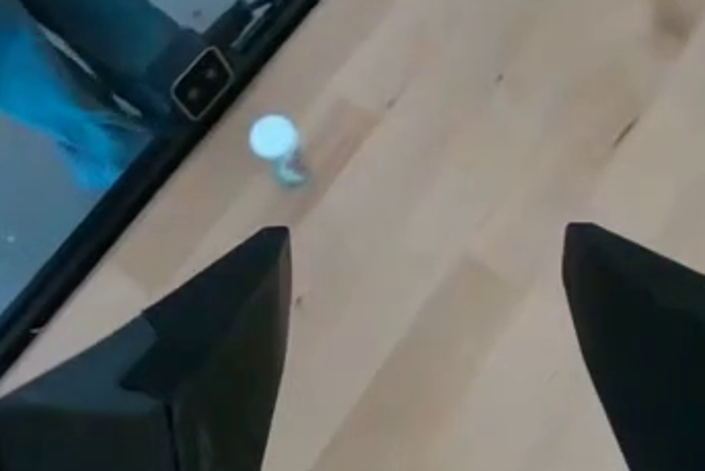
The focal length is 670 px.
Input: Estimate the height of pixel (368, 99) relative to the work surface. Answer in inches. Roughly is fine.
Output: approx. 0 in
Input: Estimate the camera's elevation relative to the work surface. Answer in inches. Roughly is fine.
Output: approx. 16 in
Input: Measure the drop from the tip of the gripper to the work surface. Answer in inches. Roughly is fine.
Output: approx. 12 in
